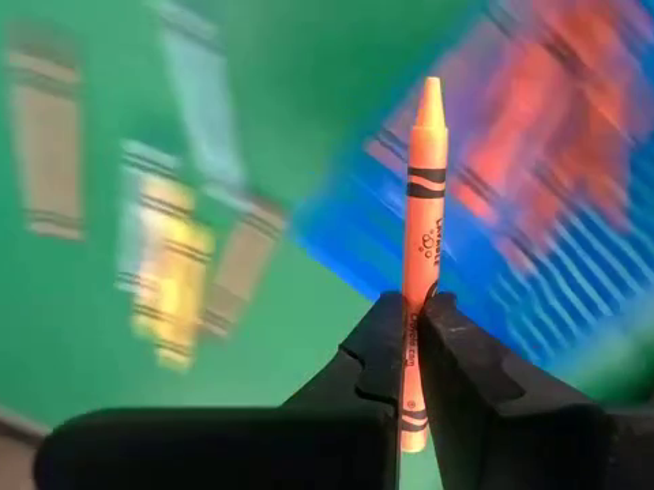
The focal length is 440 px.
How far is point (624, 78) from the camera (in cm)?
16.9
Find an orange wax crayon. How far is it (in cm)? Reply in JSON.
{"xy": [427, 165], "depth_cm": 9.3}
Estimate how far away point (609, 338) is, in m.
0.221
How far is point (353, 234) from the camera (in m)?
0.206
